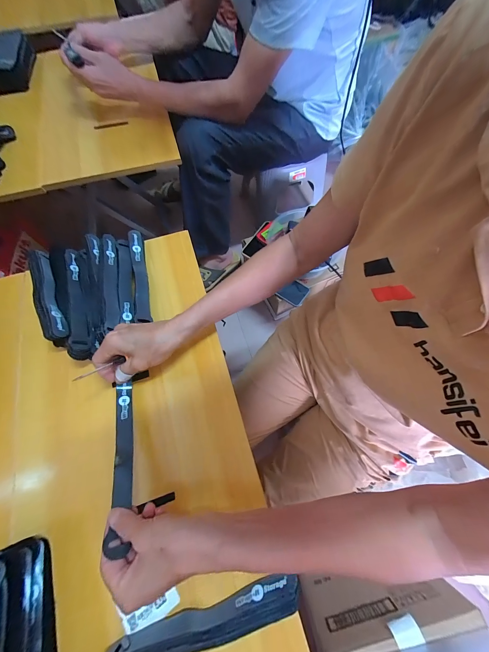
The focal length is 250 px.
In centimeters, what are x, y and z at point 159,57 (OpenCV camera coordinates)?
(-23.6, -75.3, 66.7)

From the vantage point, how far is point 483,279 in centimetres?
13.9

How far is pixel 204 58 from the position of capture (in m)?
0.75

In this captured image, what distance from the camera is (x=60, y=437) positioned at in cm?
36.5

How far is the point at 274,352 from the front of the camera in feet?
1.59

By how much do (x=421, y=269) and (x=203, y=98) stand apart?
1.982ft

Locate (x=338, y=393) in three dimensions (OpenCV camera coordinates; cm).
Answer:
(15.2, 10.8, 39.8)

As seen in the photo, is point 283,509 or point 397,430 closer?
point 283,509

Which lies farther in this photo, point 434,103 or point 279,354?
point 279,354

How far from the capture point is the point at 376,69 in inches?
42.16

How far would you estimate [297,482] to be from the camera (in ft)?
1.51

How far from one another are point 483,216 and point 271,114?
68.3 cm

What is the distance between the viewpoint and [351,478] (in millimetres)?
420

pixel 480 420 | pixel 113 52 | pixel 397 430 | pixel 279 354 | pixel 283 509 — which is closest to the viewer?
pixel 480 420

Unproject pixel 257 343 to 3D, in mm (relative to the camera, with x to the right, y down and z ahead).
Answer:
(47, 61, 878)

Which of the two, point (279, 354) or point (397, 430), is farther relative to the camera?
point (279, 354)

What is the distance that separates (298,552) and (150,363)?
24.3 cm

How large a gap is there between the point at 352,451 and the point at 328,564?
234 millimetres

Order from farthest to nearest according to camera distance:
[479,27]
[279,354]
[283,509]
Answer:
[279,354], [283,509], [479,27]

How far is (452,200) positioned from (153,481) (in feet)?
1.50

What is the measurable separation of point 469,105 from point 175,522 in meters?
0.39

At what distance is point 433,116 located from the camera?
0.507ft

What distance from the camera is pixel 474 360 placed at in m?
0.18
